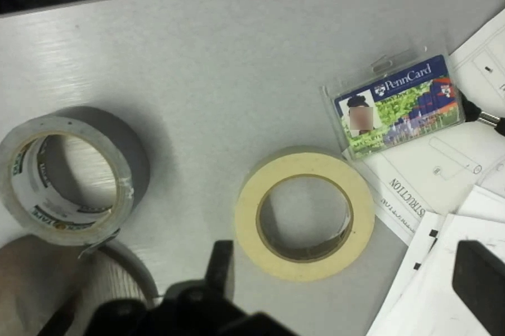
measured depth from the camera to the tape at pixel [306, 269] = 36.4 cm
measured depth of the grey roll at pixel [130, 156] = 31.1 cm
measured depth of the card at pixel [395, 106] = 32.1 cm
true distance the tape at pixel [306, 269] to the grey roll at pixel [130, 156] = 17.6 cm
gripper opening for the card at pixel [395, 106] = 5.6 cm
